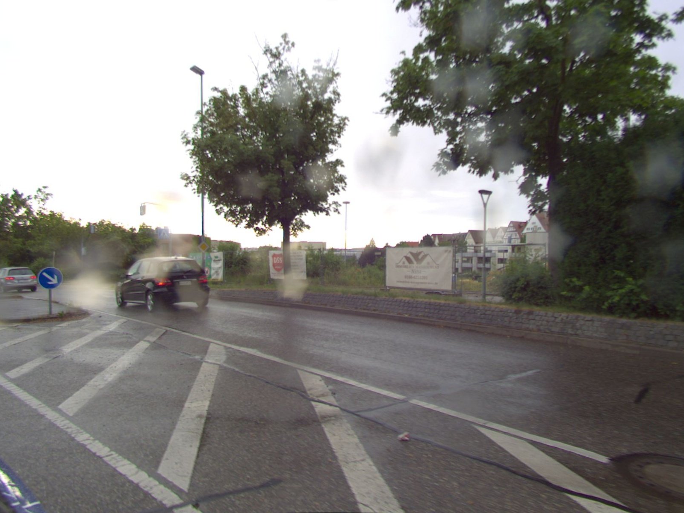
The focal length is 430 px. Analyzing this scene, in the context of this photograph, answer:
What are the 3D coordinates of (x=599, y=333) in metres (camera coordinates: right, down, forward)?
(4.27, 1.25, 7.15)

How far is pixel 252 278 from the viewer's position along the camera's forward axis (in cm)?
2505

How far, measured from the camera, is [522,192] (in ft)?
37.3

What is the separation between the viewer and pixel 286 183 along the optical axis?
15528 millimetres

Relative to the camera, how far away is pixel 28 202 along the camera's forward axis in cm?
5000

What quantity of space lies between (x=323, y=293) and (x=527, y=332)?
624 centimetres

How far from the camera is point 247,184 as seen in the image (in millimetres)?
13992

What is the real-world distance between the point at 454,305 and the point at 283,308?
521 centimetres

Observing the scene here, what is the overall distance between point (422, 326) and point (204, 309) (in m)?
6.80

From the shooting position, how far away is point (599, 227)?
7752 mm

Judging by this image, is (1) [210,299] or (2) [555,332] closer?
(2) [555,332]

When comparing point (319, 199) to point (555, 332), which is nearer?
point (555, 332)

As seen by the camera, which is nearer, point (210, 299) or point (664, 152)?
point (664, 152)

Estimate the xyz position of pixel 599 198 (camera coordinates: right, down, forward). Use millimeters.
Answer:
(4503, -987, 7531)

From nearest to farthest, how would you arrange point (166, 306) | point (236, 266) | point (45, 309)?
point (166, 306), point (45, 309), point (236, 266)

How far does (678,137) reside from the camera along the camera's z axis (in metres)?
6.92

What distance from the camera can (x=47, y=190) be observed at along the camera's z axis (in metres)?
49.9

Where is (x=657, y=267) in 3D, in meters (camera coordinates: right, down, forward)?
(5.25, 0.18, 7.18)

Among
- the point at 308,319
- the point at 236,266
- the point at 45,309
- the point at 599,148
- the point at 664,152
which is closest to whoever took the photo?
the point at 664,152

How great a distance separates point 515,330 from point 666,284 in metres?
2.41

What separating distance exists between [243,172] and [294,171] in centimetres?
195

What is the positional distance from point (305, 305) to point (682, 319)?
8.46 m

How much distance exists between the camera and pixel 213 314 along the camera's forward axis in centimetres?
1151
